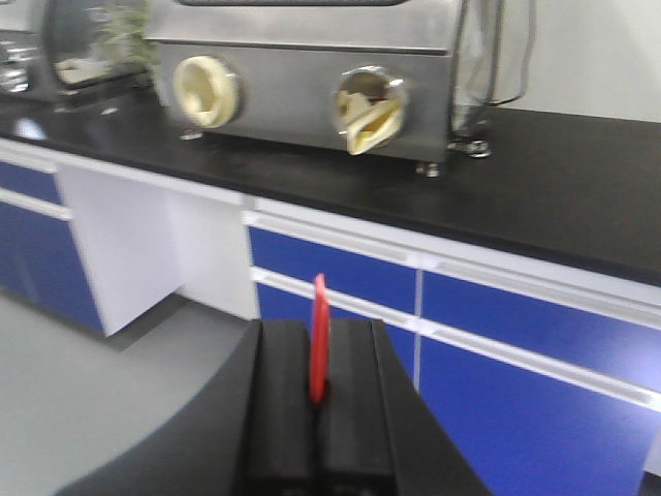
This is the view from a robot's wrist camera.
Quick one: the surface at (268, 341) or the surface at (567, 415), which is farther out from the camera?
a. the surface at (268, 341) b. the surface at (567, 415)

b

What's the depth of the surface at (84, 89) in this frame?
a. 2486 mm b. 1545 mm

b

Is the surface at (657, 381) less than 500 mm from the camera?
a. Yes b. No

b

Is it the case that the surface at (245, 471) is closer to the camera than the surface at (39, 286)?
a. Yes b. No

a

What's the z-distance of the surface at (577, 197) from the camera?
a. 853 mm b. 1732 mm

a

